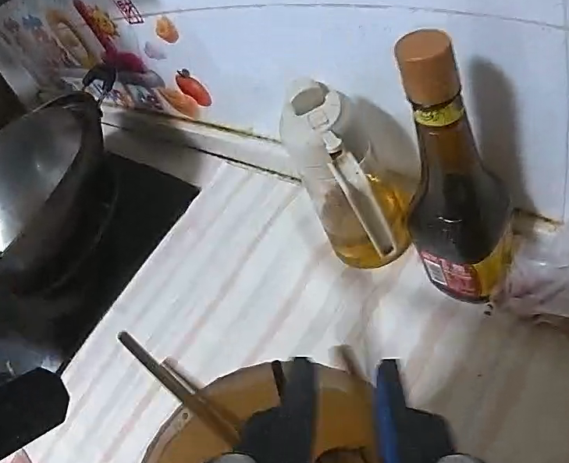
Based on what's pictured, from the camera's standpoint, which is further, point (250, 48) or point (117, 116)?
point (117, 116)

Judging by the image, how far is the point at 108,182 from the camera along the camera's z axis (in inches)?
23.04

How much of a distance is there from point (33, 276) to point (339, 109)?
40.6 centimetres

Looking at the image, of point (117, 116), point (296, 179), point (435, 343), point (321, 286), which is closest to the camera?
point (435, 343)

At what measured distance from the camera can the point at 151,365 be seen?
46.6cm

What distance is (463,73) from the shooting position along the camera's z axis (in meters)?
0.277

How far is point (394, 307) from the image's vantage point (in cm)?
39.8

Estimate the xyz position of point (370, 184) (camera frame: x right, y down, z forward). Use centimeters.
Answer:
(6.0, -3.3, 33.6)

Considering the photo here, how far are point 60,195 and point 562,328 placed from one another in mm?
497

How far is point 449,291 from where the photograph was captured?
36.7 cm

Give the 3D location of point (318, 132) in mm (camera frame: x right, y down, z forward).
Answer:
(22, -67, 324)

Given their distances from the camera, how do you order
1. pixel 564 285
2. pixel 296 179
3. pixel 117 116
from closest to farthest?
pixel 564 285 → pixel 296 179 → pixel 117 116

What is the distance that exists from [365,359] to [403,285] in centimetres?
7.3

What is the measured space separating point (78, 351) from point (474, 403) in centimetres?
43.9

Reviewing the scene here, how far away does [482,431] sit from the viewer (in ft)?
1.004

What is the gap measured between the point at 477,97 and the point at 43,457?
55.6cm

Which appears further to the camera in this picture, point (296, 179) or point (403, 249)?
point (296, 179)

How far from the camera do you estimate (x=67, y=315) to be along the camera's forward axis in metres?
0.567

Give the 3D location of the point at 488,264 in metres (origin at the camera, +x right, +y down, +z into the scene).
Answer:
(0.143, 0.023, 0.317)

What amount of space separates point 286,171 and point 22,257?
312 millimetres

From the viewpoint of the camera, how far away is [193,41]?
0.455 meters

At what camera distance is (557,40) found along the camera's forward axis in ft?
0.691

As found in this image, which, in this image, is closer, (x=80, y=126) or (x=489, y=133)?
(x=489, y=133)
